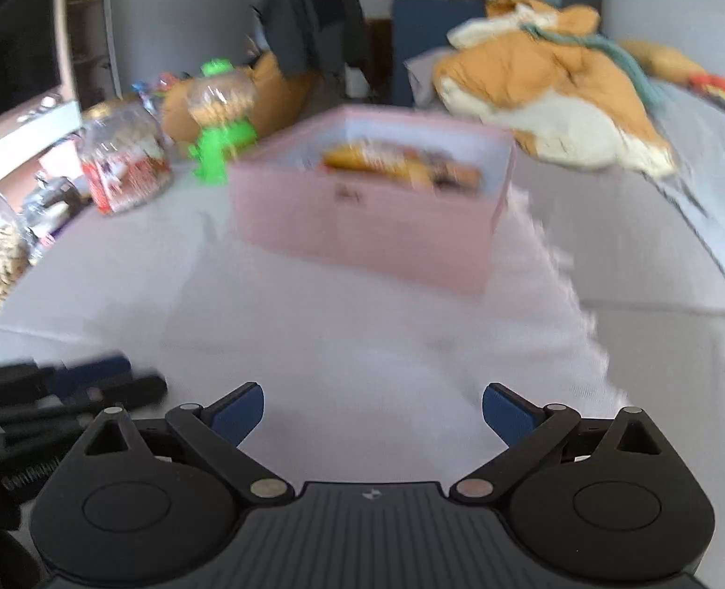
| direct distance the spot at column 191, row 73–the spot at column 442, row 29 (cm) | 282.8 |
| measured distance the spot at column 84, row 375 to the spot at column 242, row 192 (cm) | 16.4 |
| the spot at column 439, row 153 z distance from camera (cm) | 33.9 |
